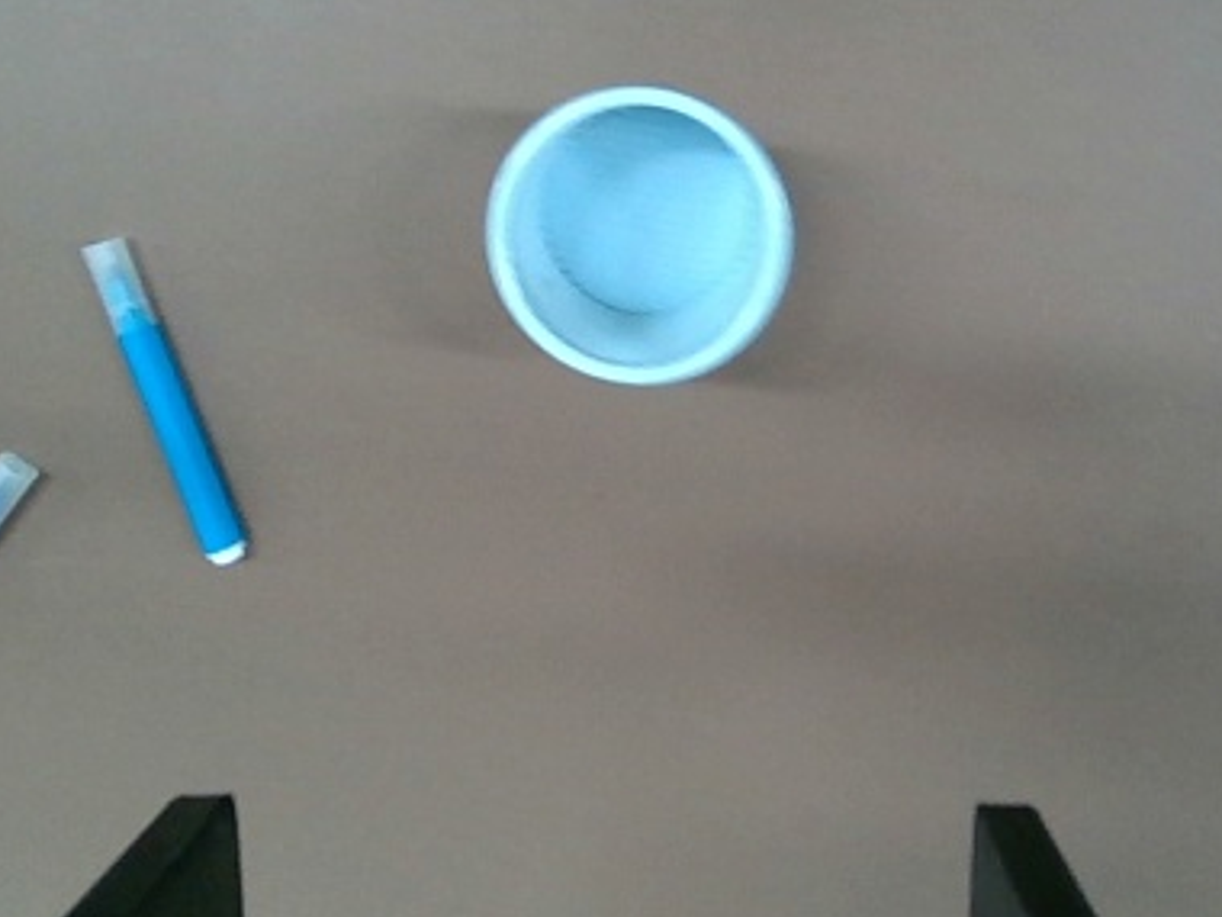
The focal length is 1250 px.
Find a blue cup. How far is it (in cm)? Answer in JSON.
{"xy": [638, 239], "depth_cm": 47.1}
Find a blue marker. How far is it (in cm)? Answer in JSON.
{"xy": [168, 403], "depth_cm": 47.6}
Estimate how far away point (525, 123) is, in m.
0.46
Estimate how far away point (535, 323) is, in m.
0.39
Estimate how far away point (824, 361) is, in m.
0.49
